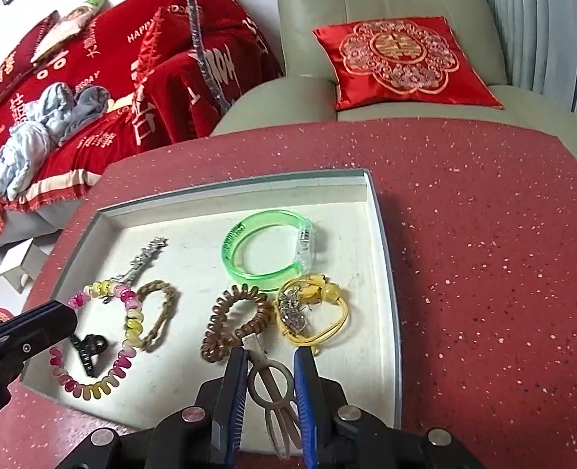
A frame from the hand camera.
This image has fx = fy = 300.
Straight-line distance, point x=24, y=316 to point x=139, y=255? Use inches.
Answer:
5.8 inches.
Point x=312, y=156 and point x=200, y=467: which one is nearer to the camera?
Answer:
Point x=200, y=467.
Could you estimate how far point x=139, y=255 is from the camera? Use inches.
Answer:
10.4 inches.
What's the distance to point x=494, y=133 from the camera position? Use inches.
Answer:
13.0 inches.
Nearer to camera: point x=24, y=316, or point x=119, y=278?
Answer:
Point x=24, y=316.
